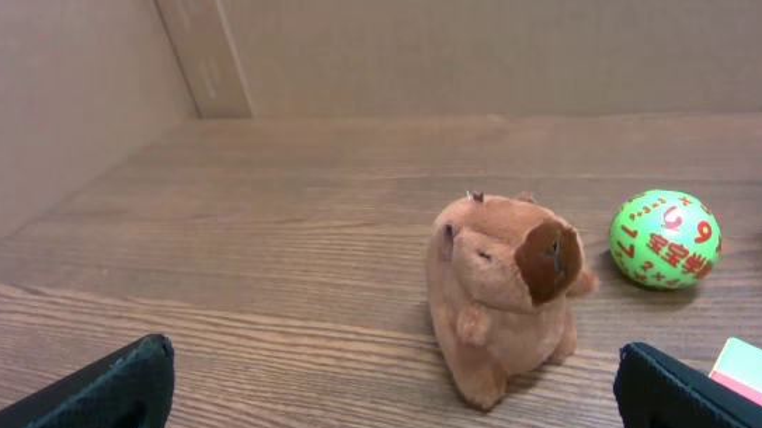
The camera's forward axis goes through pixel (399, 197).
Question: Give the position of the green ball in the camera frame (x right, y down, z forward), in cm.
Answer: (16.3, 2.6, 27.8)

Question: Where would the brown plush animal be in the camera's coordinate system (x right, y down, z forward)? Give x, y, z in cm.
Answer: (5.2, 4.5, 21.4)

